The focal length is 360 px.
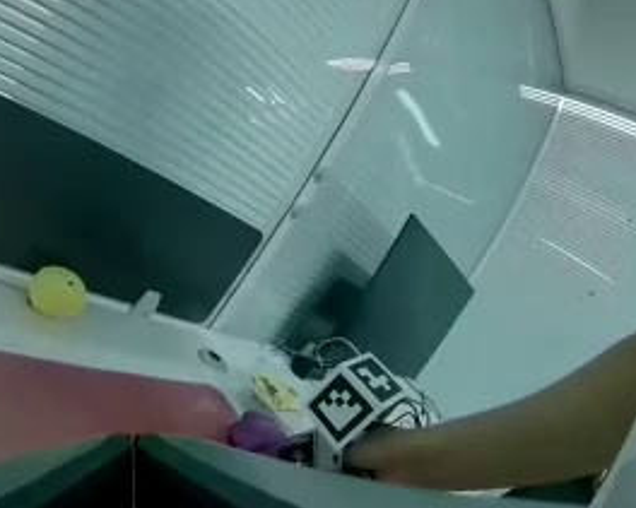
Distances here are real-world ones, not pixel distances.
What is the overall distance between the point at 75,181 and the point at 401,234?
69.0 centimetres

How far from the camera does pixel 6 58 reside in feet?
1.027

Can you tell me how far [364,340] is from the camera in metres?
0.976

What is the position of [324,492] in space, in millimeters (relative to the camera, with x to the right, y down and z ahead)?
(5, 53, 78)

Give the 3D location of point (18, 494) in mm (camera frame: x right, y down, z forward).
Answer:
(-54, 51, 48)

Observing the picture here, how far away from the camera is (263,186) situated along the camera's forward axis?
727 mm

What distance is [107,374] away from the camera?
406 millimetres

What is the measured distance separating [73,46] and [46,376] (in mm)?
443

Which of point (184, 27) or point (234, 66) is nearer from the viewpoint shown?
point (184, 27)

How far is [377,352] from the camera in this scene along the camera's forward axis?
105.4cm

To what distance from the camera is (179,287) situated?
0.651 metres

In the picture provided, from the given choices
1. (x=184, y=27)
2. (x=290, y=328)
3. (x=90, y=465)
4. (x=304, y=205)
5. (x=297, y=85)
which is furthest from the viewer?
(x=290, y=328)

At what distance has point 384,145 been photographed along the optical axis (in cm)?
93.4

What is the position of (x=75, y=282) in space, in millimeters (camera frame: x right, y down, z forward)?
(-323, 41, 421)

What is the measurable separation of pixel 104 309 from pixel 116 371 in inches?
6.34

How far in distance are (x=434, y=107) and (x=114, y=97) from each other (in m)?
0.847

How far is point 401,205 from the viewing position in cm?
111.1

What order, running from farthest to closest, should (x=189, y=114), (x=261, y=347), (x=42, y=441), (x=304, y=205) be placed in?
(x=261, y=347) → (x=304, y=205) → (x=189, y=114) → (x=42, y=441)

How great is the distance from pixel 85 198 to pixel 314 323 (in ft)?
2.522

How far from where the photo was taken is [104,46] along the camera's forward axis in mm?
405

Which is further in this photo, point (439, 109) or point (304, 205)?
point (439, 109)

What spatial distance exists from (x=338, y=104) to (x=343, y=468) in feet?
2.166

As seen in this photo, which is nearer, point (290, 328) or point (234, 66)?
point (234, 66)
